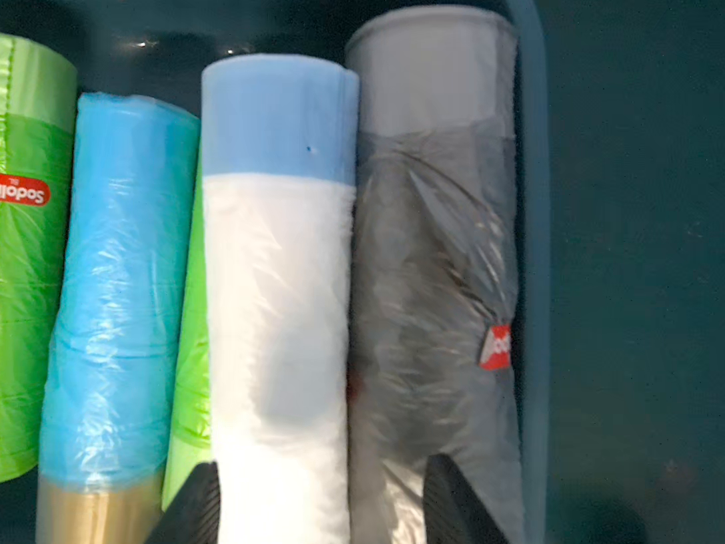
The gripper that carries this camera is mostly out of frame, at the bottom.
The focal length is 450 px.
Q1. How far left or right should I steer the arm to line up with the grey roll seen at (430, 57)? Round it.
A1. right: 3 centimeters

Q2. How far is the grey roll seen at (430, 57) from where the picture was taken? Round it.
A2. roughly 12 centimeters

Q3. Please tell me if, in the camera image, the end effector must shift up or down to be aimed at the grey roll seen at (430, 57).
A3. up

